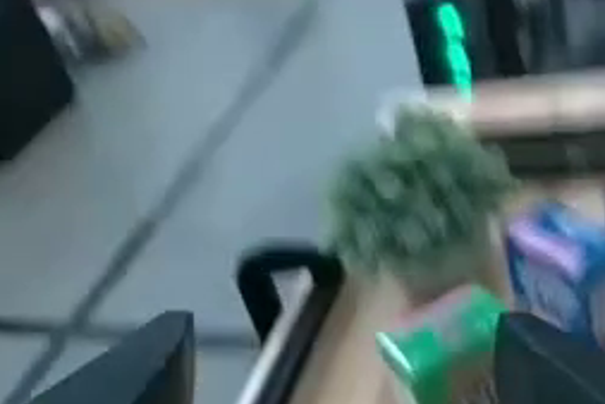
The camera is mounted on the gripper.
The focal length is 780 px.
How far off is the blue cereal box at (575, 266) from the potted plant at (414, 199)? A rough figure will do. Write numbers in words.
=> One hundred fifty-four millimetres
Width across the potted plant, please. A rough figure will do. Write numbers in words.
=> One hundred seventeen millimetres
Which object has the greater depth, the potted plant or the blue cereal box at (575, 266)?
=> The potted plant
